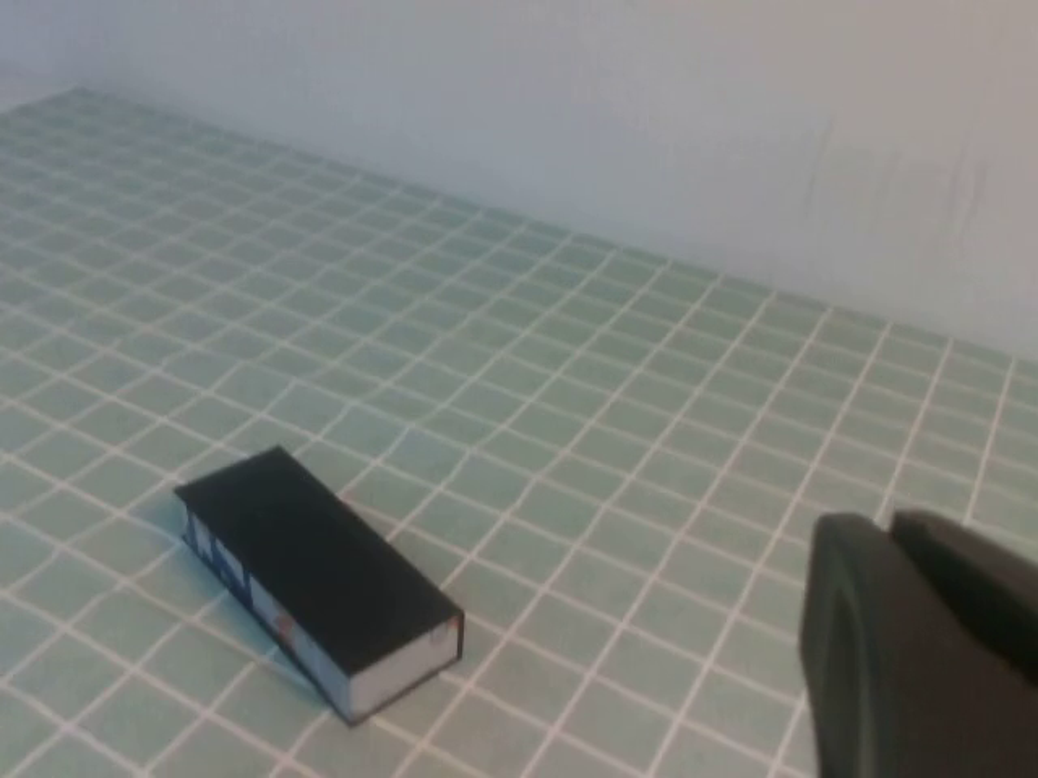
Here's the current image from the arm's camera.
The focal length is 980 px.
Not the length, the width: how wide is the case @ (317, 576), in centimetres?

7.4

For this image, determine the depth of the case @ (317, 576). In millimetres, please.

511

